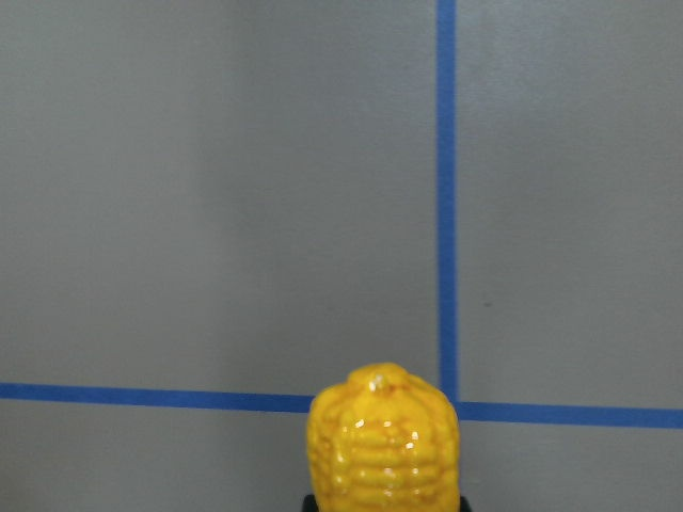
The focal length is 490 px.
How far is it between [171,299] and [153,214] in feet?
0.17

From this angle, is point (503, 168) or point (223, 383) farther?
point (223, 383)

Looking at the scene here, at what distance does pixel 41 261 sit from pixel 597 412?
32.7cm

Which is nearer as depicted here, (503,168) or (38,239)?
(503,168)

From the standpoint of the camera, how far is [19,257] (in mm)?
300

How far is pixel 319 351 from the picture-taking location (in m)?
0.28

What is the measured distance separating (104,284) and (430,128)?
0.686 ft

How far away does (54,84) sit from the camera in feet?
0.96

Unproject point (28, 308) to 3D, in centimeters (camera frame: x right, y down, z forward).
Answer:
(-19.1, 3.3, 30.0)

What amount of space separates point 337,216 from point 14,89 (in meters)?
0.21

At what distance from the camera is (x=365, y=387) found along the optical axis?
0.541ft

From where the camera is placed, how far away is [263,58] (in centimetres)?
27.6

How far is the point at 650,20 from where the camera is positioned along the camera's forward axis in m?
0.25

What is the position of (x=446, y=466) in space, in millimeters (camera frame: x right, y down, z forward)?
(33, 67, 155)

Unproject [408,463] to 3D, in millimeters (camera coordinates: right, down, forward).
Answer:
(20, 64, 151)

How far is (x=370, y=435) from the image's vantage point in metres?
0.15

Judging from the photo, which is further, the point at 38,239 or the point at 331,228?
the point at 38,239

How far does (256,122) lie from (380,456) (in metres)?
0.20

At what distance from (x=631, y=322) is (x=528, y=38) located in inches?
6.15

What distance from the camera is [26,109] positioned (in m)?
0.30

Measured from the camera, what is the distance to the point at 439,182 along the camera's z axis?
264 mm
